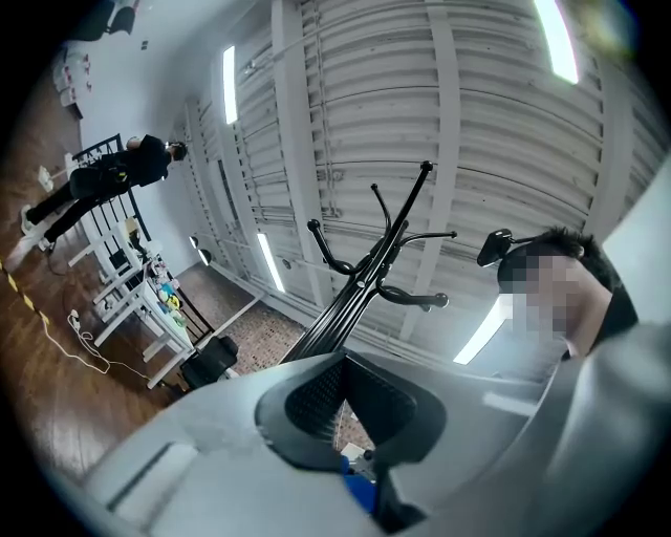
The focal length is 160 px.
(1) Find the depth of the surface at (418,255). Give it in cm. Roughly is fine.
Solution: roughly 184cm
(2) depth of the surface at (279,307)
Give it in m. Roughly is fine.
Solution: roughly 3.80m
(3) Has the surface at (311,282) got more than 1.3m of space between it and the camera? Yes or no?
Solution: yes
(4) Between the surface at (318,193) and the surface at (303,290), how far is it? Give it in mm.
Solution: roughly 2245mm
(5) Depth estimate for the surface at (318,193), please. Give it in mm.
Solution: roughly 2064mm
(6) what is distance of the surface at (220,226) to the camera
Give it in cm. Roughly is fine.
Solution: roughly 407cm
